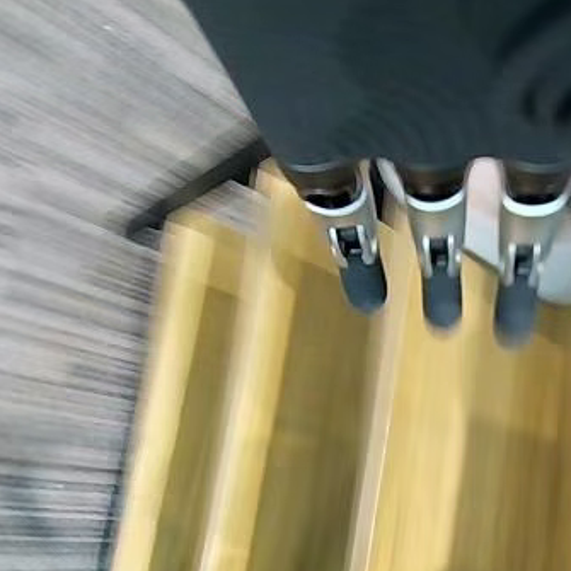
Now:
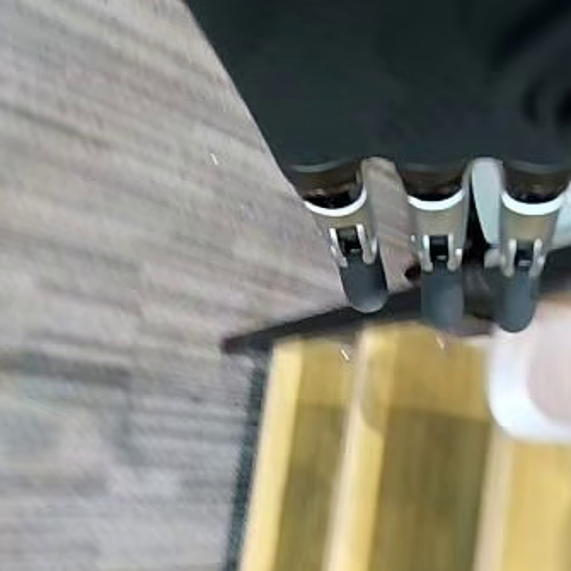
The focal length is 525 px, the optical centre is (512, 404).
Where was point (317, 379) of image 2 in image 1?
[219, 257]
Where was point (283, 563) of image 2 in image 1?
[179, 449]
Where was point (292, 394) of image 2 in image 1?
[189, 269]
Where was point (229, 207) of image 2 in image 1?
[122, 78]
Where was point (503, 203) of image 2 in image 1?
on the gripper
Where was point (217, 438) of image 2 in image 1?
[104, 324]
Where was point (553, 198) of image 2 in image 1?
on the gripper
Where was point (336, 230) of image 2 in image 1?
on the gripper
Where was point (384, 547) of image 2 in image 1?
[288, 397]
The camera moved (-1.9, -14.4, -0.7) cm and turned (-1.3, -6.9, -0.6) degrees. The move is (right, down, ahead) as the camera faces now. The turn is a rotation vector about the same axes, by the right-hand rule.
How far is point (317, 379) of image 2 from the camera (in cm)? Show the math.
In image 1: (219, 257)
Lens distortion: small
Without the rotation = (219, 257) rotated by (1.3, 6.9, 0.6) degrees = (297, 250)
Parallax in y = 250 − 379 = -129 px
Pixels from centre = 250 − 404 = -154 px
Depth = (focal length × move down − pixels from centre × move ahead) ÷ parallax = (525 × (-14.4) − (-154) × (-0.7)) ÷ (-129) = (-7560 − 107.8) ÷ (-129) = -7667.8 ÷ (-129) = 59.4 cm
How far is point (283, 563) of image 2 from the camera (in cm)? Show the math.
In image 1: (179, 449)
Lens distortion: small
Without the rotation = (179, 449) rotated by (1.3, 6.9, 0.6) degrees = (262, 432)
Parallax in y = 432 − 563 = -131 px
Pixels from centre = 432 − 404 = 28 px
Depth = (focal length × move down − pixels from centre × move ahead) ÷ parallax = (525 × (-14.4) − 28 × (-0.7)) ÷ (-131) = (-7560 − (-19.6)) ÷ (-131) = -7540.4 ÷ (-131) = 57.6 cm
